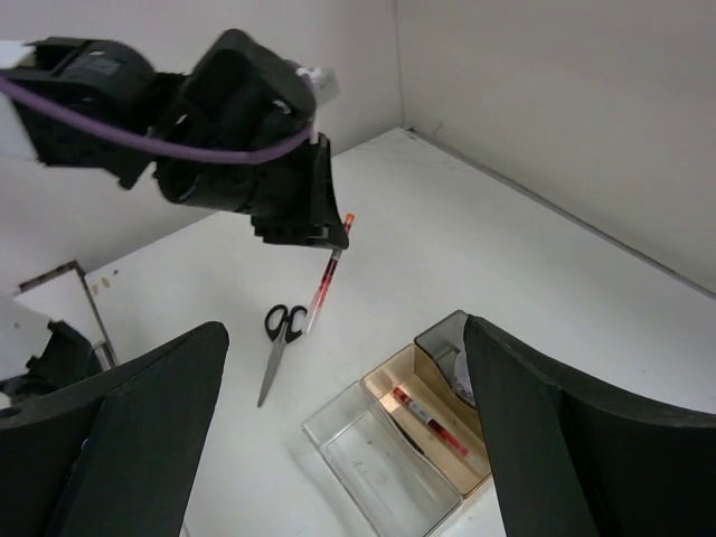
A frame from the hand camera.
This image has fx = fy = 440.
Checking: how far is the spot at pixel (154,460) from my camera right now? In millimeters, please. 97
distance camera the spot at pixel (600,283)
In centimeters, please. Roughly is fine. 63
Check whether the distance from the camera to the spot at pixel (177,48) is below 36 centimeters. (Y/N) N
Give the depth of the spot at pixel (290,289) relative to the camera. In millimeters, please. 678
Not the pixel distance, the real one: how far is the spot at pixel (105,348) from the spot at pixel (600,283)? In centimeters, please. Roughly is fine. 72
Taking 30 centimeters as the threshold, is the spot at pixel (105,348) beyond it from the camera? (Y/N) Y
